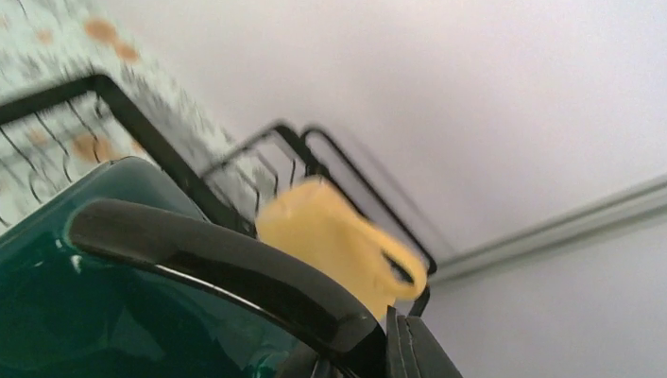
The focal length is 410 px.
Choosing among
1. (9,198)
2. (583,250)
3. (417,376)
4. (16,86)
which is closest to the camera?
(417,376)

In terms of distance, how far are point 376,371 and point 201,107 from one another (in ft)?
1.959

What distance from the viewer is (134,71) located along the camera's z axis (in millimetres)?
573

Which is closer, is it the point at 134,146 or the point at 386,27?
the point at 386,27

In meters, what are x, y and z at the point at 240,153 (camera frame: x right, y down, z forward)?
(-0.137, -0.052, 0.614)

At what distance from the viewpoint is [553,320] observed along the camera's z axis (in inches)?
13.99

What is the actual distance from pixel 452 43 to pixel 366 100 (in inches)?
4.67

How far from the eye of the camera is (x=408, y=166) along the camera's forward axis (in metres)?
0.485

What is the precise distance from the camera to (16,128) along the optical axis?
0.464 meters

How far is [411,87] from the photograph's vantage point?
42.5cm

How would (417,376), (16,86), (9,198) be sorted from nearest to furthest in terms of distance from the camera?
(417,376), (9,198), (16,86)

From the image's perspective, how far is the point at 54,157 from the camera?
0.470 metres

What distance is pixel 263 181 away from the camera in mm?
618

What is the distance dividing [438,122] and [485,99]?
0.056 meters

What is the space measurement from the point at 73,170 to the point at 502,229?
1.636 feet

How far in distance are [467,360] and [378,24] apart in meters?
0.351

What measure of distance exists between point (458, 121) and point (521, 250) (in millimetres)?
163

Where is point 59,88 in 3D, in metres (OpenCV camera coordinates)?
(-0.289, -0.106, 0.447)

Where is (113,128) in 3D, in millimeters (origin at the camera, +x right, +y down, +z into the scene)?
(-271, -74, 520)

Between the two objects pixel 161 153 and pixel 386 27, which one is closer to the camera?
pixel 386 27

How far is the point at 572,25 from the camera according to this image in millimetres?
323

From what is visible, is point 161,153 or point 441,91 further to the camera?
point 161,153

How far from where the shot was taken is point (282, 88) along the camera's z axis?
514 mm
